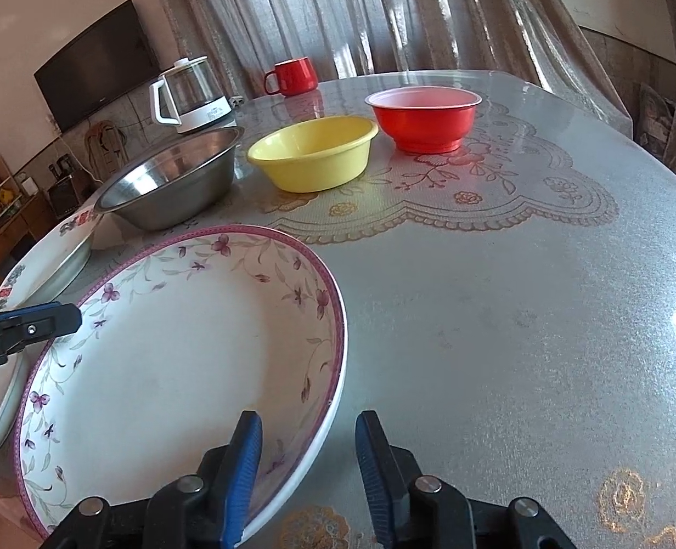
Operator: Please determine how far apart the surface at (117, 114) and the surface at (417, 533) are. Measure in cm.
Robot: 255.5
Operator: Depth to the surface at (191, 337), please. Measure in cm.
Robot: 17.3
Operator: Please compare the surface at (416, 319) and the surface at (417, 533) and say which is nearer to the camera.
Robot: surface at (417, 533)
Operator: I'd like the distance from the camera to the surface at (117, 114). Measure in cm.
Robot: 175.8
